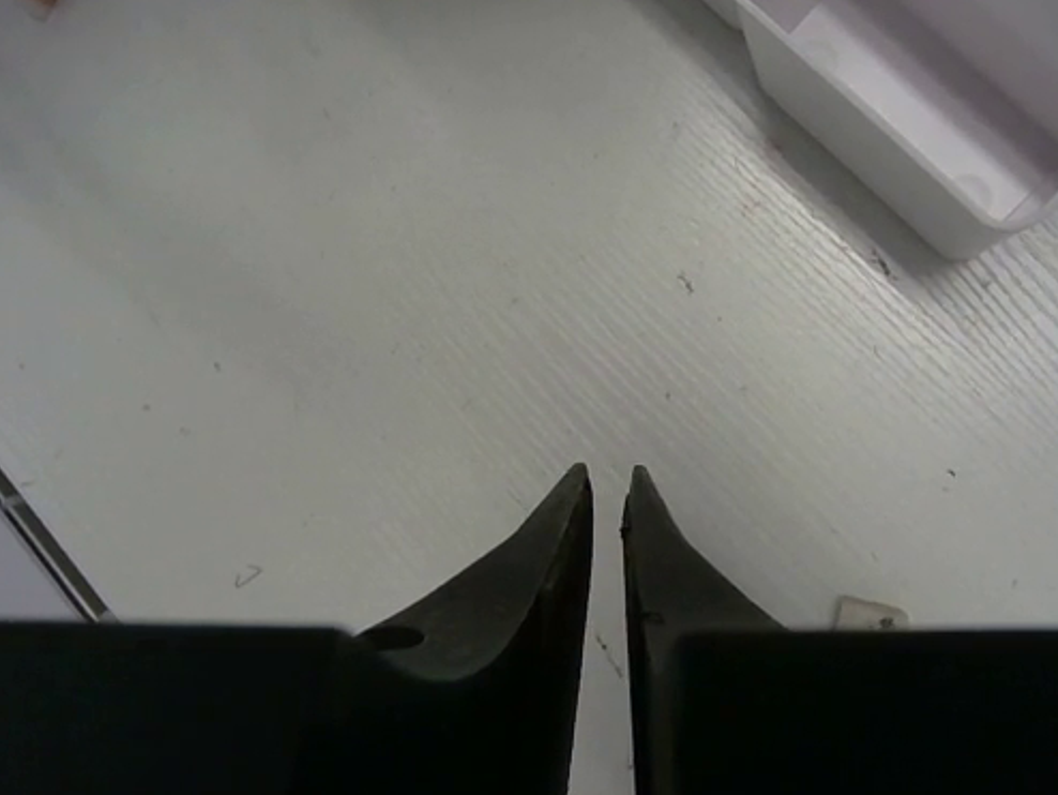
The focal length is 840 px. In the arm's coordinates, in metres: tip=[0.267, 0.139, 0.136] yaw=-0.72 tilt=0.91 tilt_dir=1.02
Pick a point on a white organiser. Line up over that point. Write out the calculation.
White organiser: at (934, 16)
Where the gripper would land: (702, 447)
Gap right in the picture ~ 0.069 m
Gap up in the picture ~ 0.128 m
Picture right, in the arm's axes = (cos(yaw), sin(yaw)) = (cos(-0.72), sin(-0.72)) = (0.752, -0.659)
Picture up, in the arm's axes = (-sin(yaw), cos(yaw)) = (0.659, 0.752)
Move = gap right * picture right + gap up * picture up = 0.069 * (0.752, -0.659) + 0.128 * (0.659, 0.752) = (0.136, 0.051) m
Target = tip + move = (0.267, 0.139) + (0.136, 0.051) = (0.403, 0.190) m
Distance to move = sqrt(0.136**2 + 0.051**2) = 0.145 m
Already lined up (within 0.02 m)? 0.145 >= 0.02, so no
